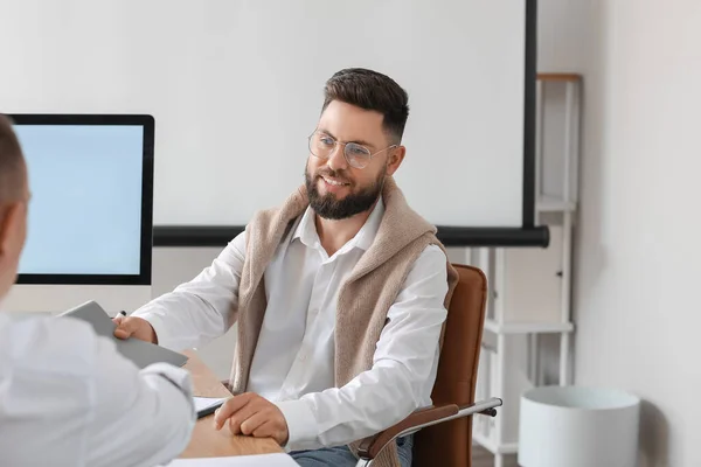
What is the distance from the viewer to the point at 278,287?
84.1 inches

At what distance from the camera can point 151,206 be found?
6.98 ft

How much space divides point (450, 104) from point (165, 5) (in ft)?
3.11

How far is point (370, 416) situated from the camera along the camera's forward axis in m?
1.75

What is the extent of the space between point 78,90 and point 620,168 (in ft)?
5.55

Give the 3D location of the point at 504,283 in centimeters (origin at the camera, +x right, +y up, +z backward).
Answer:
(51, -17, -352)

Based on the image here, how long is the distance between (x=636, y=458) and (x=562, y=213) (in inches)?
35.1

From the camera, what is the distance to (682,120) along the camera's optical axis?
2.91 m

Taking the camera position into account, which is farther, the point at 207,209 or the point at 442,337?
the point at 207,209

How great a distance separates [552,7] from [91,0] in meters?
1.54

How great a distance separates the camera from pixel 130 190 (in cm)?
213

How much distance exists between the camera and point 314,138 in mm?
2105

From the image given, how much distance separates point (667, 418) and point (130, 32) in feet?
6.50

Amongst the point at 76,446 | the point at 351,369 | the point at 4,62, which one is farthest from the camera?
the point at 4,62

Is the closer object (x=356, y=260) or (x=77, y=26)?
(x=356, y=260)

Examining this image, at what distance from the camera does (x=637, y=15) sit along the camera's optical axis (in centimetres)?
318

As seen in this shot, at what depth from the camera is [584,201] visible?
352 centimetres

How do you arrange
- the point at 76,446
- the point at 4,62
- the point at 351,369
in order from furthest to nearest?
the point at 4,62 → the point at 351,369 → the point at 76,446

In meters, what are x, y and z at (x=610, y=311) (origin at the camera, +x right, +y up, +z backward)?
(0.82, -0.25, -3.34)

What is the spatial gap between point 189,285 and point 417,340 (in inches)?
20.3

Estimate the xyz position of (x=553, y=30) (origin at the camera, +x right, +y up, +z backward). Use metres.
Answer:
(0.70, 0.70, -3.63)

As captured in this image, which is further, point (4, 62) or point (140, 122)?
point (4, 62)

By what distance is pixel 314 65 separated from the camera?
333 cm
